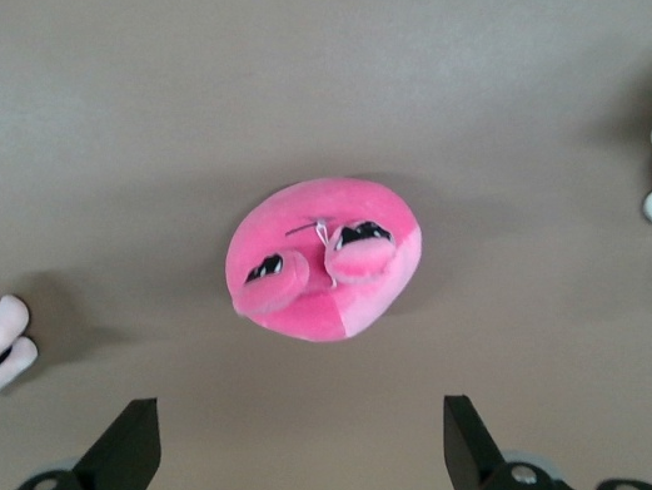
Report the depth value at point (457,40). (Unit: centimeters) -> 46.4
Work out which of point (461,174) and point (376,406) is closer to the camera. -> point (461,174)
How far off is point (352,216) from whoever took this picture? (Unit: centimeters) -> 40.4
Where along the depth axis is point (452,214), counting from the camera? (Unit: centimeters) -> 51.1
